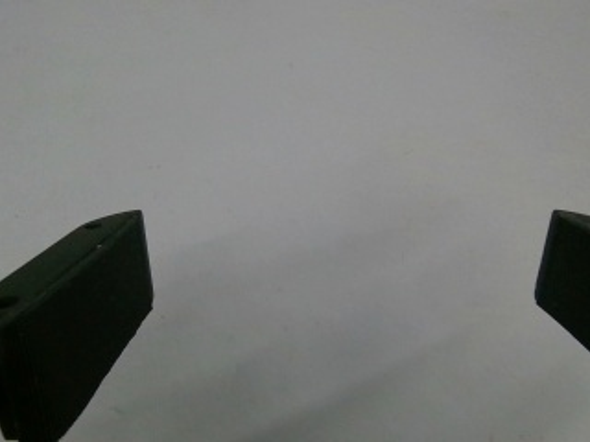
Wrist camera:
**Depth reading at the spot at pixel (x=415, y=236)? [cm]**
Approximately 15.6 centimeters.

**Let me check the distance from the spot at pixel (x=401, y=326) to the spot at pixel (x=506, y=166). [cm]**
Approximately 9.7 centimeters.

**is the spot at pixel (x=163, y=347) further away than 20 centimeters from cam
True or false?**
False.

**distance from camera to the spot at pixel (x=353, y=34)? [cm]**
Approximately 22.8 centimeters.

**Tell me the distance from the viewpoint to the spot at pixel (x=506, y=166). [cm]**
Approximately 17.9 centimeters.

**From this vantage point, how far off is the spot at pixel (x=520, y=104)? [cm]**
Approximately 20.4 centimeters.

